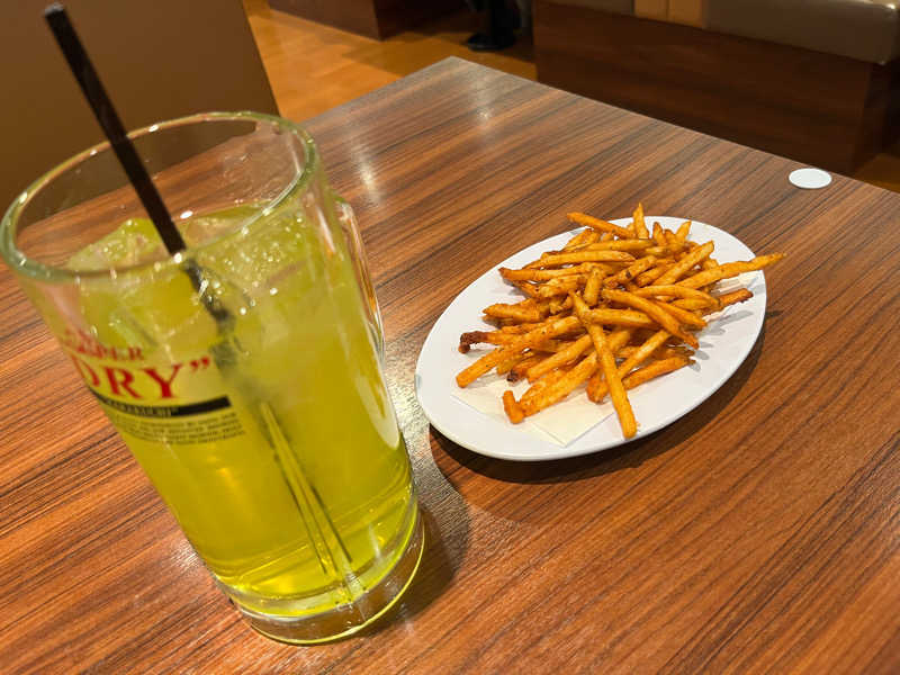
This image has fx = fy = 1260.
the pile of french fries real-world length (cm) = 19.8
the pile of french fries width, estimated (cm) = 12.7
the seasoned fry seen at (608, 370) width (cm) = 0.7
the seasoned fry seen at (608, 370) depth from viewpoint (cm) = 67.5
